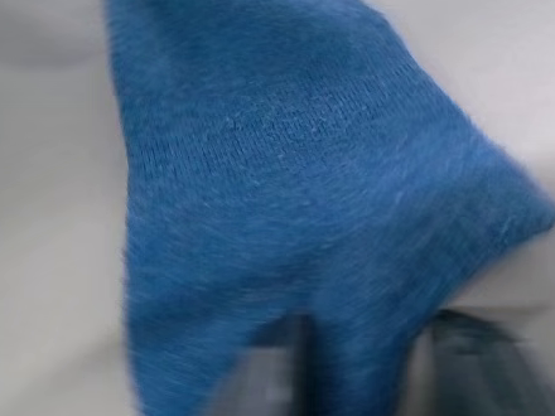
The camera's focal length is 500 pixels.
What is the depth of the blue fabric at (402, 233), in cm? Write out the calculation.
True span ≈ 9.1 cm
Edge pixels: (127, 252), (553, 223)
Span in pixels = √((553 - 127)² + (252 - 223)²) = 427 px
Depth = focal length × true span / span in pixels = 500 × 9.1 / 427 = 10.7 cm
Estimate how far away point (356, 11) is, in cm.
12.4
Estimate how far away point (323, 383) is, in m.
0.088
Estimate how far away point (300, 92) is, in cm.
12.0
